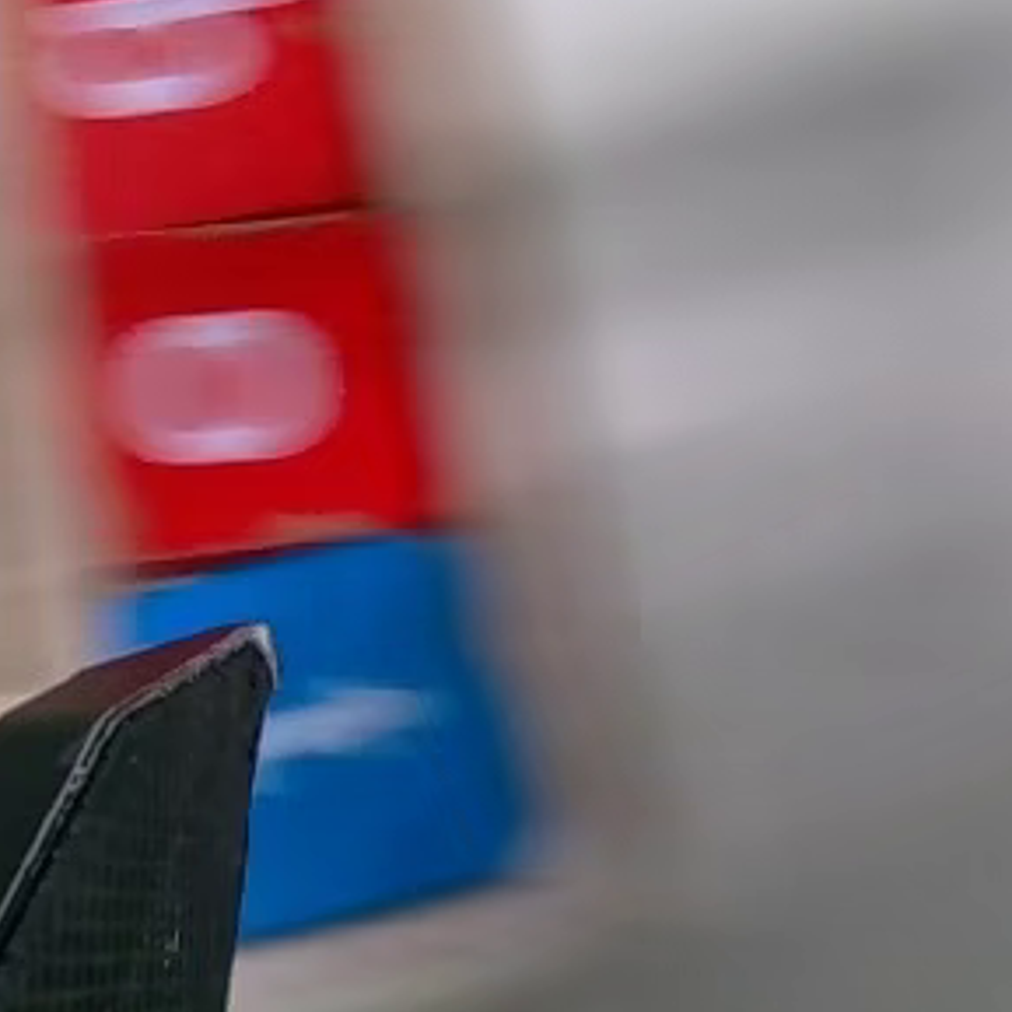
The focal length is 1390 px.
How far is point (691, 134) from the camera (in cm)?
15.8
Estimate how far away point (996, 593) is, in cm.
15.1
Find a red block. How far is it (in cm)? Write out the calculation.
Position in the image: (257, 365)
Opposite edges: (91, 407), (411, 369)
Size in pixels = sqrt((411 - 91)^2 + (407 - 369)^2) = 322 px
Actual size: about 3.0 cm
Distance = focal length * actual size / size in pixels = 1390 * 3.0 / 322 = 13.0 cm
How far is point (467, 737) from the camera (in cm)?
12.8
